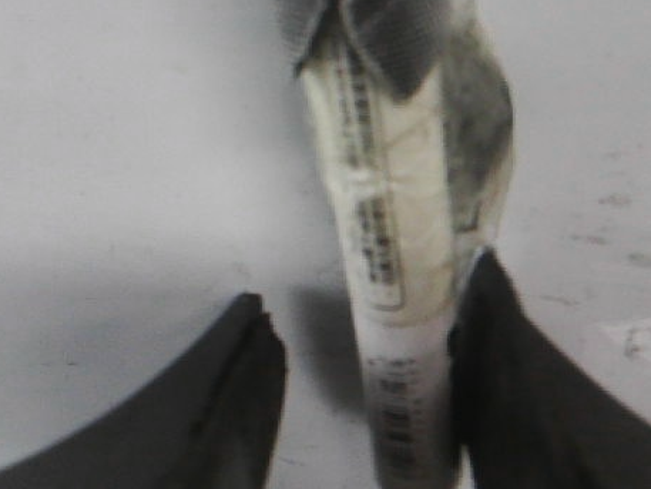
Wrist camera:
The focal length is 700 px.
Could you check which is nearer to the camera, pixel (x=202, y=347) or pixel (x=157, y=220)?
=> pixel (x=202, y=347)
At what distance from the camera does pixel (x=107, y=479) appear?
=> ~6.6 cm
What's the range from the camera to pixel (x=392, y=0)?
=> ~6.5 cm
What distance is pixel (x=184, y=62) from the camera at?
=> ~10.6 cm
